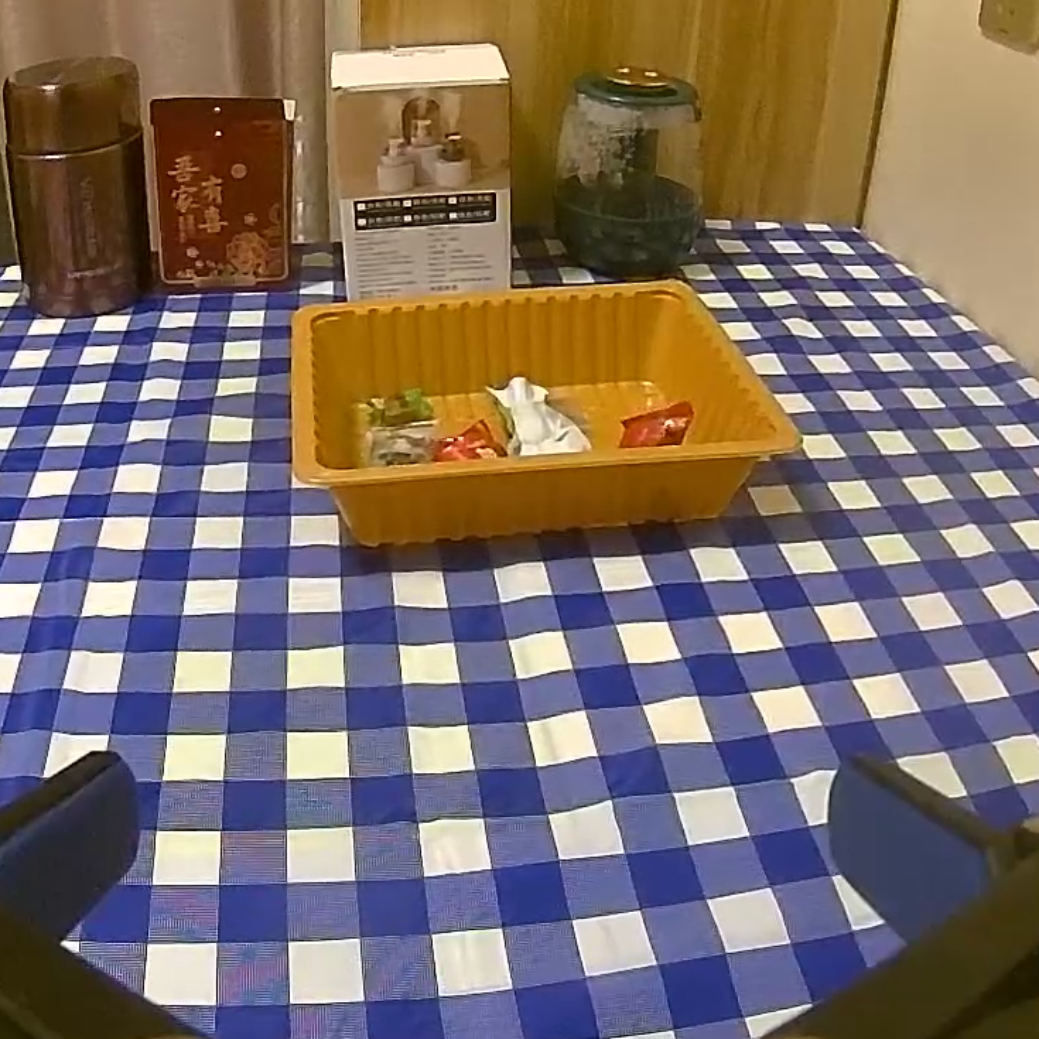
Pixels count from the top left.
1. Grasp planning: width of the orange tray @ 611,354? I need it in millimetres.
273 mm
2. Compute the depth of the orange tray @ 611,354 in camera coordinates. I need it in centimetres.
72.7 cm
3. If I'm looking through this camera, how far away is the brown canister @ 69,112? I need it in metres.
0.722 m
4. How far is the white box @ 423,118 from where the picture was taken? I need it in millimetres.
753 mm
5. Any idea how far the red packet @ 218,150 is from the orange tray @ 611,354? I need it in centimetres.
34.3 cm
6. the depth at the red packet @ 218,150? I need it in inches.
30.3 in
